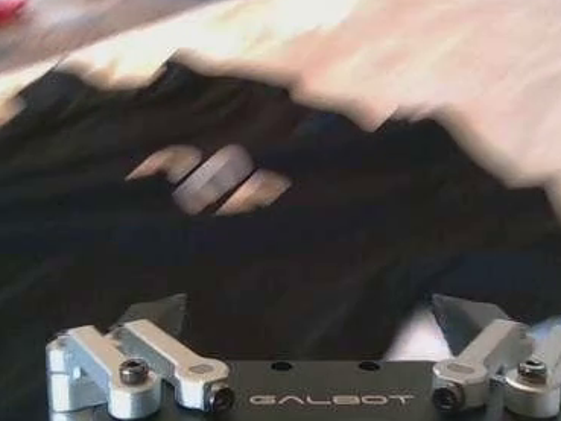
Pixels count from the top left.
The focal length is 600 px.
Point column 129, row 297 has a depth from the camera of 0.41m.
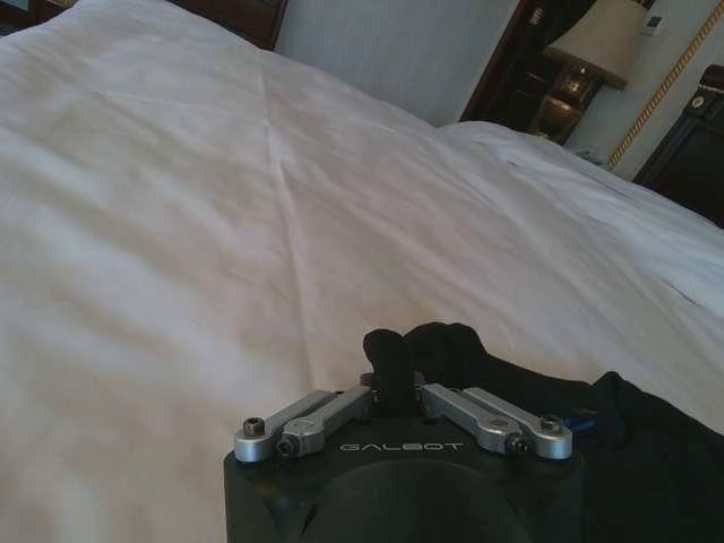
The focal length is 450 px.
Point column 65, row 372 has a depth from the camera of 0.18m.
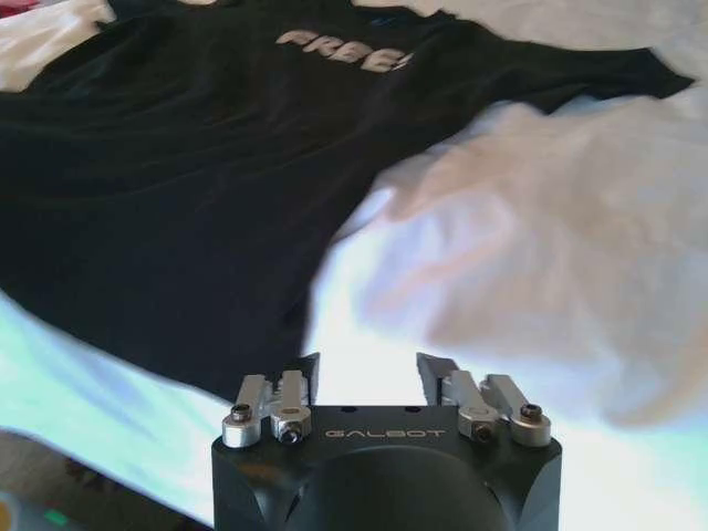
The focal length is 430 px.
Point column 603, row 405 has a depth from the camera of 0.22m.
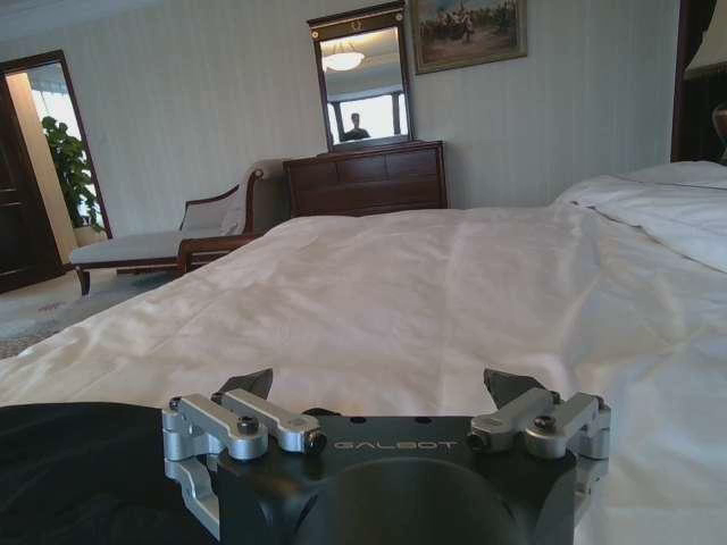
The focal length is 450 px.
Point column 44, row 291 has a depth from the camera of 3.96m.
